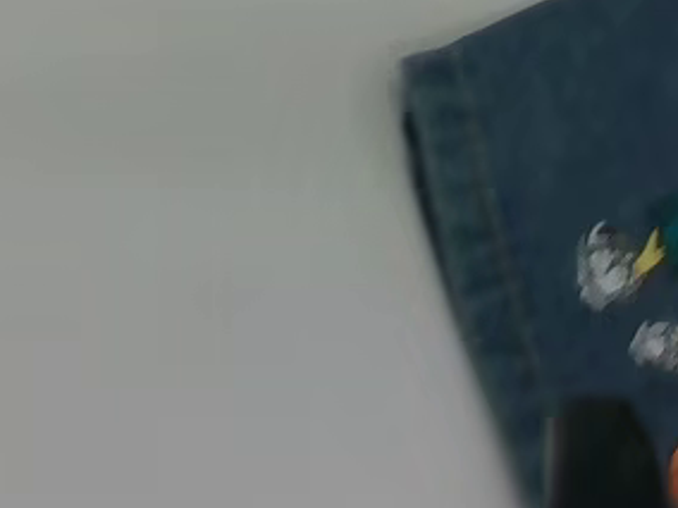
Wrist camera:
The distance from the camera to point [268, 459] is 38.9cm.
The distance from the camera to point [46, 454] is 38.6cm.
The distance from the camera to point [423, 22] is 42.7cm.
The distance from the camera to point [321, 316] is 40.2cm.
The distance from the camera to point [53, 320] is 39.9cm.
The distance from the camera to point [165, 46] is 42.5cm.
